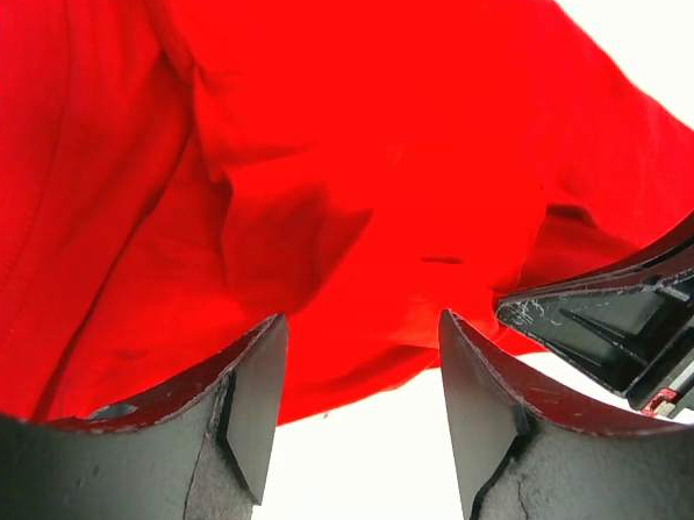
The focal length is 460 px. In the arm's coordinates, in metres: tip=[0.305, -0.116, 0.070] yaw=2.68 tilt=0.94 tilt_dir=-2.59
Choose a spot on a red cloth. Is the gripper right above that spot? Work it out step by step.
Red cloth: at (363, 159)
Spot straight below the gripper: (282, 295)
Error right in the image ~ 0.039 m
Error up in the image ~ 0.059 m
Image right, in the arm's axes = (cos(yaw), sin(yaw)) = (cos(2.68), sin(2.68)) = (-0.895, 0.445)
Image up, in the arm's axes = (-sin(yaw), cos(yaw)) = (-0.445, -0.895)
Move = error right * image right + error up * image up = 0.039 * (-0.895, 0.445) + 0.059 * (-0.445, -0.895) = (-0.061, -0.035) m
Goal = tip + move = (0.305, -0.116) + (-0.061, -0.035) = (0.244, -0.151) m
Length of the move = sqrt((-0.061)**2 + (-0.035)**2) = 0.070 m
Lined up (within 0.02 m)? 0.070 >= 0.02, so no
